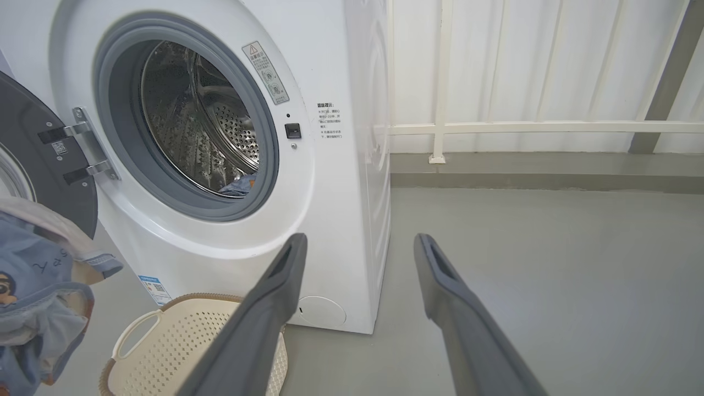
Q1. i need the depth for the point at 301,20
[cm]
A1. 28.5

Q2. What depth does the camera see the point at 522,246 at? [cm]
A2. 74.0

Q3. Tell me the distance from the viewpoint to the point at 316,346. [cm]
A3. 55.0

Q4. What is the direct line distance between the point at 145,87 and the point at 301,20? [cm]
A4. 35.7

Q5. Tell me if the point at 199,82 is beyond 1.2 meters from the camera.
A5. no

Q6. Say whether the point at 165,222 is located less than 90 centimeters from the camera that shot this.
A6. yes

